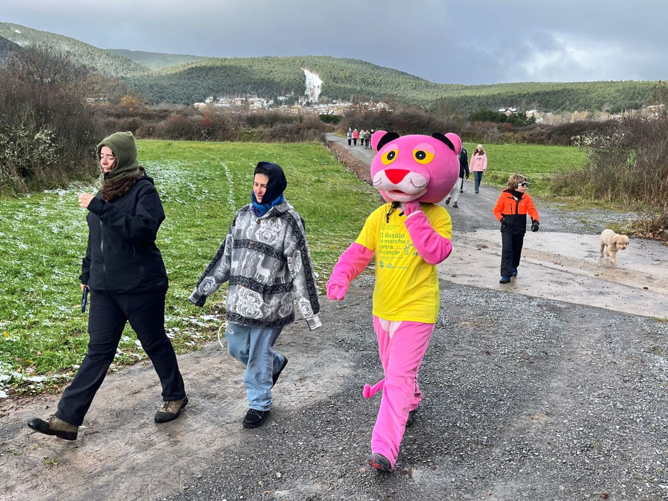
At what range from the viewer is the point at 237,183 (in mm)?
22146

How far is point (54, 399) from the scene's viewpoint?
4.62 meters

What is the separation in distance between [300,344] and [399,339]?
2.61 metres

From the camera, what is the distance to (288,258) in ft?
13.7

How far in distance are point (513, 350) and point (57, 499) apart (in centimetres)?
468

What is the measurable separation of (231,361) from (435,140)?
3.11 m

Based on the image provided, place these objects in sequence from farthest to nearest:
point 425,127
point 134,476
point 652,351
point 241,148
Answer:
point 425,127
point 241,148
point 652,351
point 134,476

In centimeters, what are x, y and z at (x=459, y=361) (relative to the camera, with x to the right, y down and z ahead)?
(131, 116, 577)

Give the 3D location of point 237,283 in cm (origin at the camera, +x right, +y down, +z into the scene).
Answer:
(-73, 25, 416)

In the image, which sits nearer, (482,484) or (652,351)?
(482,484)

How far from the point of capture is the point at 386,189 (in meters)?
3.88

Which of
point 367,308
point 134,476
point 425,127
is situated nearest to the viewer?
point 134,476

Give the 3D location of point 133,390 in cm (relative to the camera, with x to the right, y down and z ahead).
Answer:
(-178, 125, 487)

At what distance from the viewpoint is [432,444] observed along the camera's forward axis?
410 centimetres

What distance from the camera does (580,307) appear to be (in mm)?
7968

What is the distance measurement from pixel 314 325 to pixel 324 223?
445 inches

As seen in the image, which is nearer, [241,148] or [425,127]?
[241,148]

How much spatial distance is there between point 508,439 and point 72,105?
62.0 feet

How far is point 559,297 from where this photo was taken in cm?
852

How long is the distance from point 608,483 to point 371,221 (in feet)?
7.70

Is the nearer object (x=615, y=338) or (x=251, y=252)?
(x=251, y=252)

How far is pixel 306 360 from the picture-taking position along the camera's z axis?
18.9ft

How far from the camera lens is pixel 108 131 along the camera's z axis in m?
23.2
